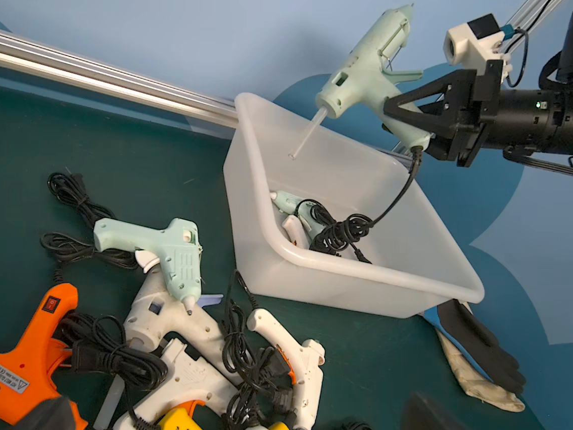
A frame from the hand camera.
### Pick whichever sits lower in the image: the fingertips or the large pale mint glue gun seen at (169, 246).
The fingertips are lower in the image.

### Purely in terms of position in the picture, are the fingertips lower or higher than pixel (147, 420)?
In the picture, the fingertips appear higher than pixel (147, 420).

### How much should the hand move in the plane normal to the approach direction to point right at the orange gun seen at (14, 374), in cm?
In the end effector's frame, pointing the fingers straight at the orange gun seen at (14, 374) calls for a shift of 17.0 cm left and 13.3 cm down.

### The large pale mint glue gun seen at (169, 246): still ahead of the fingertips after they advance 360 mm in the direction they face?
No

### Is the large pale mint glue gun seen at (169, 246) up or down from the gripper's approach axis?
In the tool frame, pointing straight at the large pale mint glue gun seen at (169, 246) requires the gripper to move down.

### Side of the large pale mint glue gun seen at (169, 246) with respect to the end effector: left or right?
For the large pale mint glue gun seen at (169, 246), it's left.

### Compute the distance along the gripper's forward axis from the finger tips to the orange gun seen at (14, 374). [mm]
Roughly 108 mm ahead of the tips.

